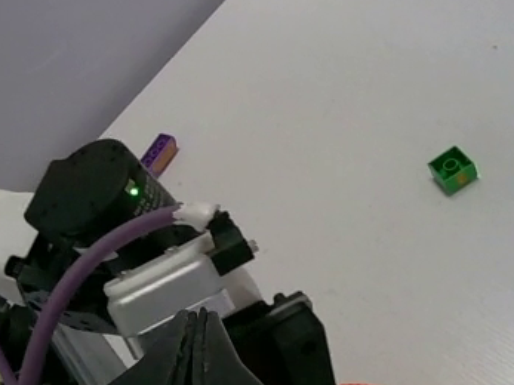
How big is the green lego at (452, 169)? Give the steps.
Real span ≈ 3.8 cm
Endpoints: (442, 154), (463, 186)
Span in pixels = √((463 - 442)² + (186 - 154)²) = 38 px
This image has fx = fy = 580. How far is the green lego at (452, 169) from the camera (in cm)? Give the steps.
Depth = focal length · real span / span in pixels = 580 · 3.8 / 38 = 58.0 cm
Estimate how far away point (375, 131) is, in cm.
65.0
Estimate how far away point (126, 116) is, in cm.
94.9
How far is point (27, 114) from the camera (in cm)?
92.1
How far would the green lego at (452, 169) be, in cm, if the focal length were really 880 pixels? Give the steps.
Depth = focal length · real span / span in pixels = 880 · 3.8 / 38 = 88.0 cm
